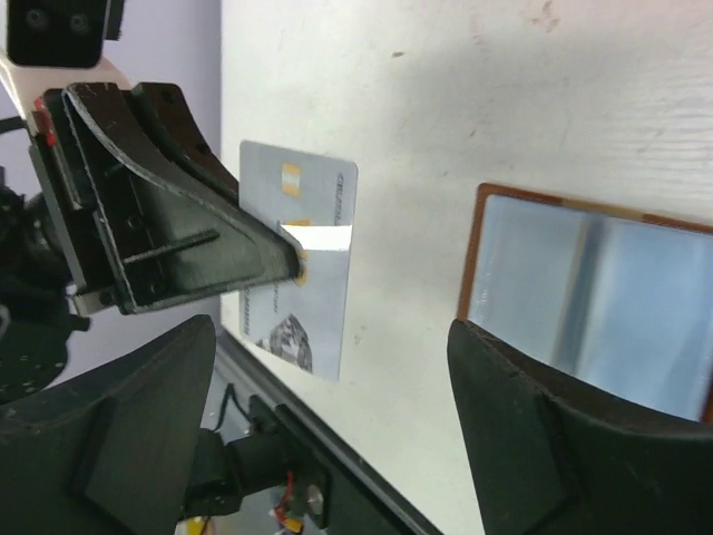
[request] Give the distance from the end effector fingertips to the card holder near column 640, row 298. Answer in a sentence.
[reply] From the end effector fingertips to the card holder near column 640, row 298 it is 16.0 cm.
